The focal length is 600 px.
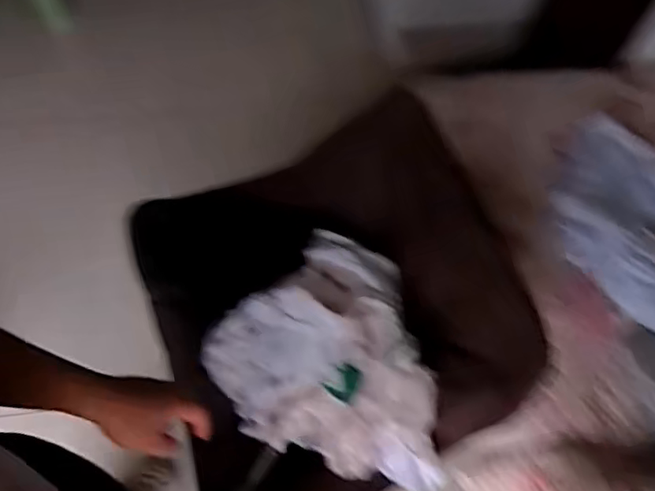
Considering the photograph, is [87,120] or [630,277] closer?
[630,277]

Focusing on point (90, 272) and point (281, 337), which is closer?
point (281, 337)

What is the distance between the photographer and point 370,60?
5.245 ft

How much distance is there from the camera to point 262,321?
939 mm

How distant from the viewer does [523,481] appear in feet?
2.982

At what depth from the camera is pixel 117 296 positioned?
100.9 centimetres

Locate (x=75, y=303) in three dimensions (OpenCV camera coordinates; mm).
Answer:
(-430, 99, 1004)

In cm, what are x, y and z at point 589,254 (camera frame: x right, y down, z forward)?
(41.0, 1.3, 97.3)

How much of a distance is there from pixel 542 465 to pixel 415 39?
111.1cm

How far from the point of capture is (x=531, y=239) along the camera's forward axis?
982 mm

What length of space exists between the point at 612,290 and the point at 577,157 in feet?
0.838

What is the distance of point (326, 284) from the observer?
3.001ft

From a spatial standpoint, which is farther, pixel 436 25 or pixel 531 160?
pixel 436 25

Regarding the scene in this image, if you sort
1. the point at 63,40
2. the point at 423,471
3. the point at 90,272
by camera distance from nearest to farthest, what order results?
the point at 423,471 < the point at 90,272 < the point at 63,40

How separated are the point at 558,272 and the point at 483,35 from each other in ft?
2.649

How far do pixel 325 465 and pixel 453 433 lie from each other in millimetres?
185

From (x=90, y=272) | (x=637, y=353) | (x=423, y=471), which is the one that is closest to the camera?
(x=423, y=471)

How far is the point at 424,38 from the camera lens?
1.589 metres

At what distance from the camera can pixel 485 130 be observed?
3.541 feet

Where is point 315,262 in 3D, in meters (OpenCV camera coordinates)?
(-0.019, 0.027, 0.945)

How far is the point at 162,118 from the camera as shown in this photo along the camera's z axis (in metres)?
1.647

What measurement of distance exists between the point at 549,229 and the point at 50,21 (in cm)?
150.6

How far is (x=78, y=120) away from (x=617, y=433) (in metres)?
1.395
